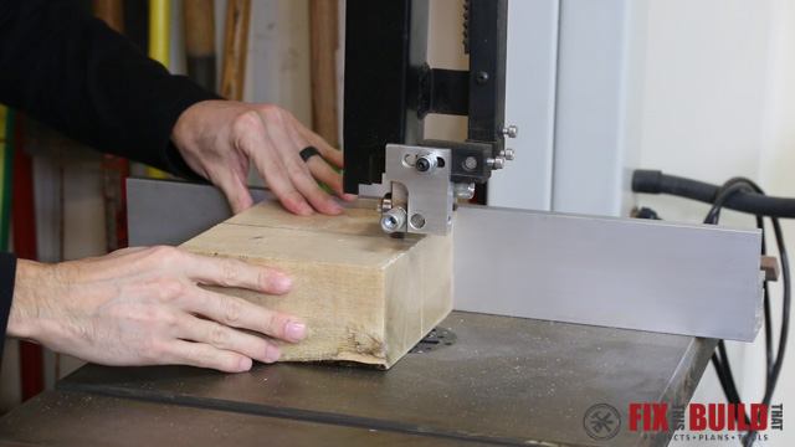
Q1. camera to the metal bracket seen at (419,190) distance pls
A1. About 116.5cm.

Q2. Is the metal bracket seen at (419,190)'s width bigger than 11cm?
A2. No.

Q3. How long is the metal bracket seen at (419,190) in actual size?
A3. About 6.7cm.

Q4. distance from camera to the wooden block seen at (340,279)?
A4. About 114.8cm.

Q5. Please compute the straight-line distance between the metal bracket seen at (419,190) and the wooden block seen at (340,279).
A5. About 9.1cm.

